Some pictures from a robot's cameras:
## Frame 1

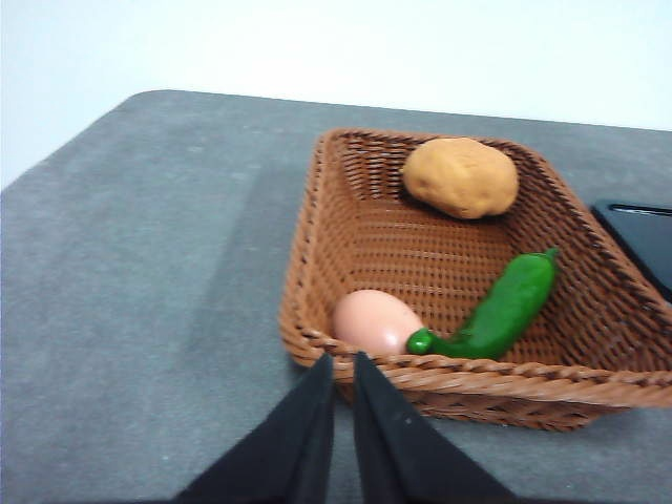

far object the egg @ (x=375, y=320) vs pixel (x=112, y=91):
pixel (x=112, y=91)
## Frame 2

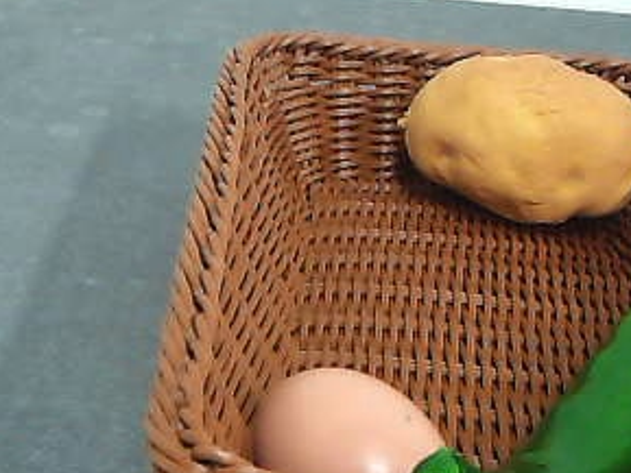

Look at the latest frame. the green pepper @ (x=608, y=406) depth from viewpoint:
10.9 inches
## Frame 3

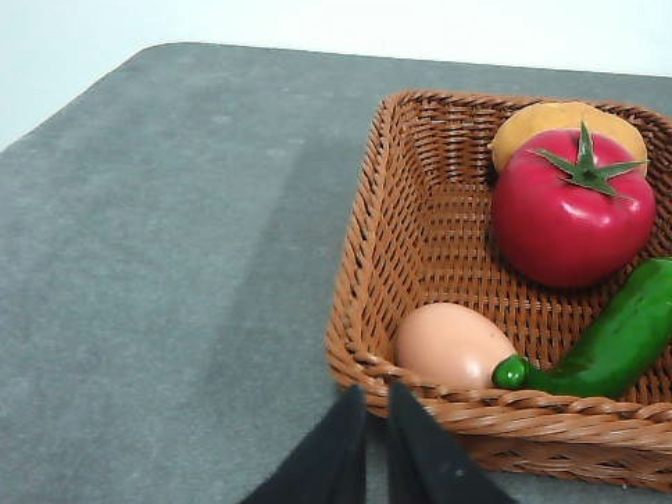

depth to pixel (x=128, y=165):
18.4 inches
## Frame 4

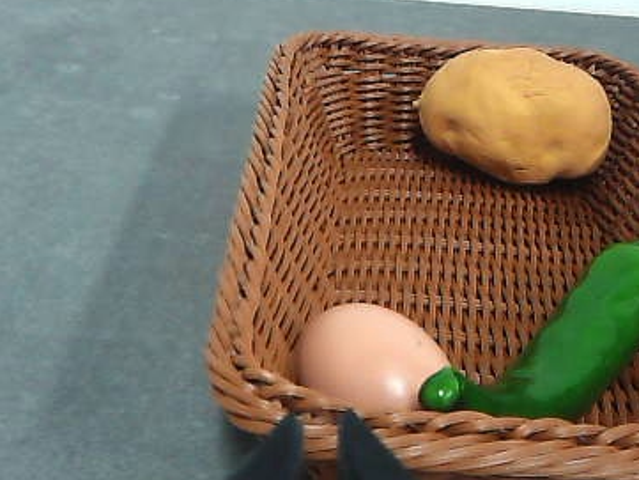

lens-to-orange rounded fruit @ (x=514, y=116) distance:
14.8 inches
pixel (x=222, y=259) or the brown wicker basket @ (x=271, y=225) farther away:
pixel (x=222, y=259)
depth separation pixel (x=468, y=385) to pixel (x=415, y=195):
6.2 inches
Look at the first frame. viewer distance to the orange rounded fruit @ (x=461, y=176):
14.7 inches
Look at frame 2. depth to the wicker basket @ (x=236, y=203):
12.2 inches
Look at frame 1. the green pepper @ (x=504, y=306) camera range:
10.8 inches
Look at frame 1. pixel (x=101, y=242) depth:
14.3 inches
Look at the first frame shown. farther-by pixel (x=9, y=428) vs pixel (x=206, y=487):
6.2 inches
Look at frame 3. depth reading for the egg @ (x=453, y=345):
9.6 inches
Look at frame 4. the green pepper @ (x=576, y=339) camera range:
10.8 inches
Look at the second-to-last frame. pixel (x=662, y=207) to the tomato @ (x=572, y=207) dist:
4.4 inches
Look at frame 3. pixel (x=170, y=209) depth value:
16.3 inches
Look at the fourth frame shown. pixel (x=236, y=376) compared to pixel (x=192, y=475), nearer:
pixel (x=236, y=376)
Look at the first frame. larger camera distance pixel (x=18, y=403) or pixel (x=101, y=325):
pixel (x=101, y=325)
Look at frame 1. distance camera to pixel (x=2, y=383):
9.8 inches
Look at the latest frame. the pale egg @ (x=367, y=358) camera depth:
9.6 inches
